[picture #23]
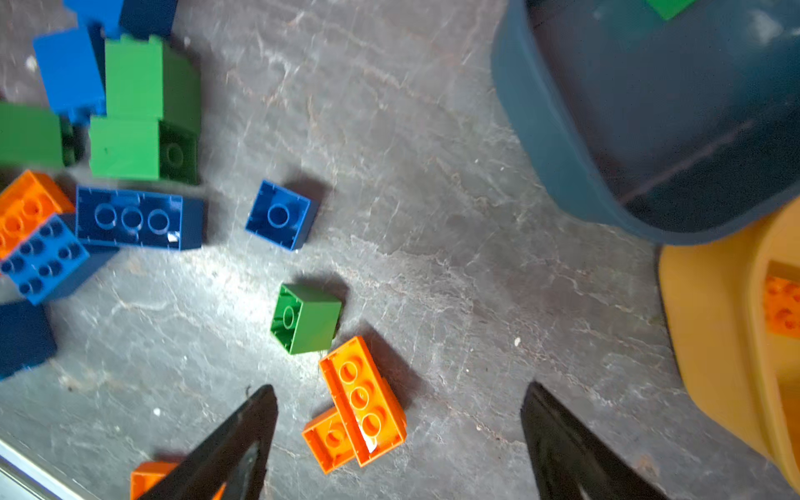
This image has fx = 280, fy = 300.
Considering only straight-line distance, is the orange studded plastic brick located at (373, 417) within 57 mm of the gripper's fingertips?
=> no
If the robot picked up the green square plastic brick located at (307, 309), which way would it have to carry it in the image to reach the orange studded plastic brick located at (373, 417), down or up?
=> down
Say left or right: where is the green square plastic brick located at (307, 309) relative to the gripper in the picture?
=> left
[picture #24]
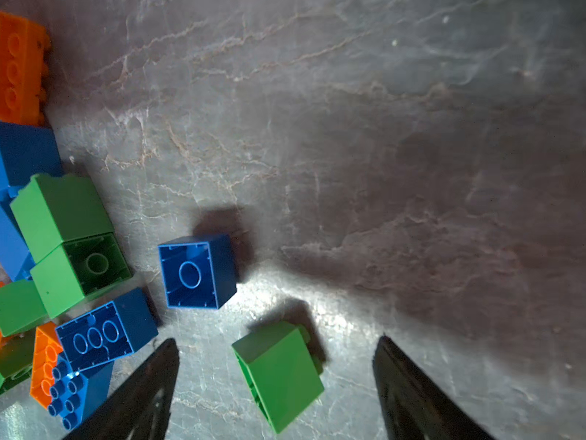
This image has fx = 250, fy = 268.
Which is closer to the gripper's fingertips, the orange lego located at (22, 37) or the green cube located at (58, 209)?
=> the green cube
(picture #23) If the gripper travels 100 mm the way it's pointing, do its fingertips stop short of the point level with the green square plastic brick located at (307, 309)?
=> no
